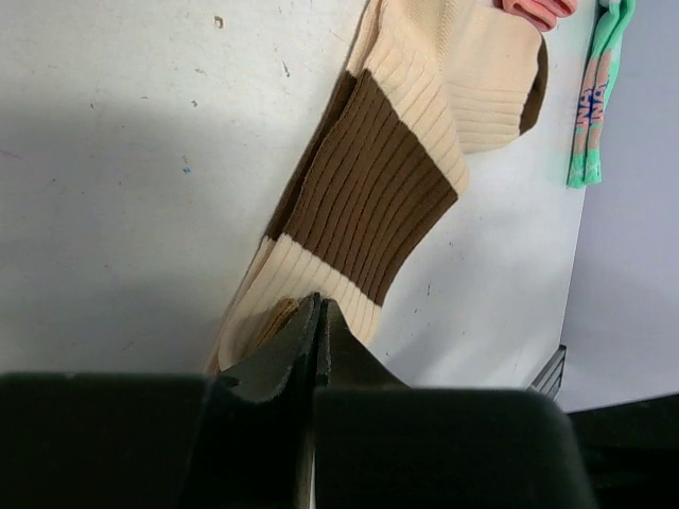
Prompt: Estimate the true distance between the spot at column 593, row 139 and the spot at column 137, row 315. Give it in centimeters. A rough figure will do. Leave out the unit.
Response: 50

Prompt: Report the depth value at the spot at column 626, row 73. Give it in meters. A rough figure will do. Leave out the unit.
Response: 0.56

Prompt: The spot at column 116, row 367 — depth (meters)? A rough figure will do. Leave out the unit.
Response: 0.10

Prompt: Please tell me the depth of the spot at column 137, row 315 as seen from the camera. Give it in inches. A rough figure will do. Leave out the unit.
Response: 4

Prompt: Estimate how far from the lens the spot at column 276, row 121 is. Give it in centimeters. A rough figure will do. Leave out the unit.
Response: 13

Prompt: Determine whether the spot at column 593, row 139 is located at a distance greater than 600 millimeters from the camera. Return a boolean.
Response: False

